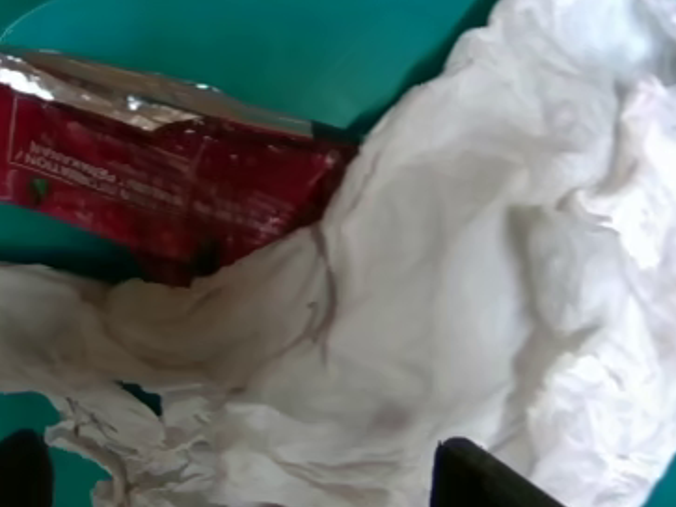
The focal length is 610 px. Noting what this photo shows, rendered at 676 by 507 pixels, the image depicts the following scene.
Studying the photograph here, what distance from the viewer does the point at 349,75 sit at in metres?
0.138

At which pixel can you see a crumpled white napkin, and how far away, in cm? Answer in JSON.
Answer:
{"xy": [485, 302], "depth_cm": 11.5}

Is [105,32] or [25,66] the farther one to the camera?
[105,32]

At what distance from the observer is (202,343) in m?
0.111

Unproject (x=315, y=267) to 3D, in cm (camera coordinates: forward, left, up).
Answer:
(10.8, 0.4, -0.2)

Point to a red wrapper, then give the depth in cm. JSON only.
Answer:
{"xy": [112, 163], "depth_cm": 10.3}

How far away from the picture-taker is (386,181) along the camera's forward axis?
10.9 cm

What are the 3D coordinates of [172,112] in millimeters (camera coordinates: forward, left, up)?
(102, 29, 25)

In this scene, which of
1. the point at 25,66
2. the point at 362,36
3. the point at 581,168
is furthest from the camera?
the point at 362,36

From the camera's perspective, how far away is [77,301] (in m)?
0.112

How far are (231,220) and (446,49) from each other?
0.218ft

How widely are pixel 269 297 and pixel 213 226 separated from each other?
1.7 cm

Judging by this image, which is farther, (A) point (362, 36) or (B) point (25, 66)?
(A) point (362, 36)

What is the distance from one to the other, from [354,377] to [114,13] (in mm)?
94

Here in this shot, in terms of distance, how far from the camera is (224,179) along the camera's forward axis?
0.110 meters

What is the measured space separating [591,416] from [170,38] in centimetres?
11.4

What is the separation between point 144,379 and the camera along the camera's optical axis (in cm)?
11.2

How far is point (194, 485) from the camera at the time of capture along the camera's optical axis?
0.122 meters

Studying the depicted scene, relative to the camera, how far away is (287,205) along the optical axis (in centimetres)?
11.2
